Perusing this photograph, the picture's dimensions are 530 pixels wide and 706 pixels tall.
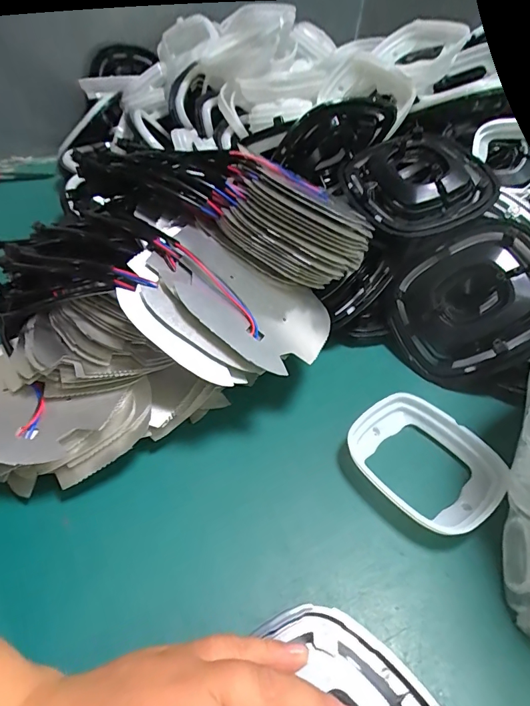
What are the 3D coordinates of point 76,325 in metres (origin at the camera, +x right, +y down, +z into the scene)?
(-0.140, -0.020, 0.315)

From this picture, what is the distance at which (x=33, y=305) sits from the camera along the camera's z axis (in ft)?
1.076

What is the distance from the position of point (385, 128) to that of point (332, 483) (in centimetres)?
37.7

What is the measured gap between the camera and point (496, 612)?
0.836 feet

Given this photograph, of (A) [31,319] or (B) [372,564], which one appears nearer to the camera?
(B) [372,564]

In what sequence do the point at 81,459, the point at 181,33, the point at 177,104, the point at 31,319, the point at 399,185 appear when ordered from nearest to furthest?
the point at 81,459
the point at 31,319
the point at 399,185
the point at 177,104
the point at 181,33

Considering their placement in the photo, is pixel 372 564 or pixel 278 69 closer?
pixel 372 564

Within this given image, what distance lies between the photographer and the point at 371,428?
33.9 centimetres

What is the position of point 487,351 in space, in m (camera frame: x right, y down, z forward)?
(0.193, -0.001, 0.368)

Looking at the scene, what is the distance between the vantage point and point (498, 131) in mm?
483

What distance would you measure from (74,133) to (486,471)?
62.1 cm

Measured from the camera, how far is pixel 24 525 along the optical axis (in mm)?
274

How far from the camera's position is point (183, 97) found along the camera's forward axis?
556 millimetres

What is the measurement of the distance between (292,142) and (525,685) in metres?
0.453

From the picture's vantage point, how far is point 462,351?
376 millimetres

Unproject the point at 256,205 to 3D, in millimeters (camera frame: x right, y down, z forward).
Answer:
(-6, -112, 320)

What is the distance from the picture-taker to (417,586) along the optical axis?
26.1cm

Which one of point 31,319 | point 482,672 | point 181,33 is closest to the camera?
point 482,672

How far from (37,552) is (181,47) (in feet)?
2.136

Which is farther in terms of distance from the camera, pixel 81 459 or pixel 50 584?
pixel 81 459

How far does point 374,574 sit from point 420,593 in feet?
0.093

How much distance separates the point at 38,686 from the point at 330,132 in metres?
0.456

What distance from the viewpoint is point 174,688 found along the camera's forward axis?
0.562 feet
